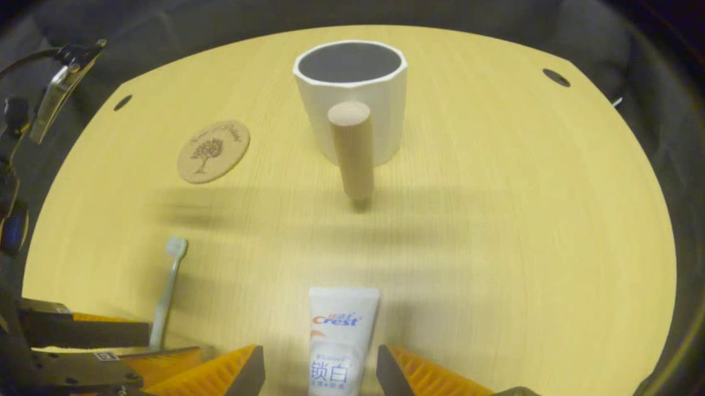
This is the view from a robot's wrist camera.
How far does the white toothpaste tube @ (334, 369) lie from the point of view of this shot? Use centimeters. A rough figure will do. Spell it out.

Thirteen centimetres

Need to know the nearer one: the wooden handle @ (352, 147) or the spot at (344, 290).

The wooden handle @ (352, 147)

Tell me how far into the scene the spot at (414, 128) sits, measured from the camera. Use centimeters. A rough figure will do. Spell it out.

Twenty-five centimetres

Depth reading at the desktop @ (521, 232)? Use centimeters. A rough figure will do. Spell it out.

Nineteen centimetres

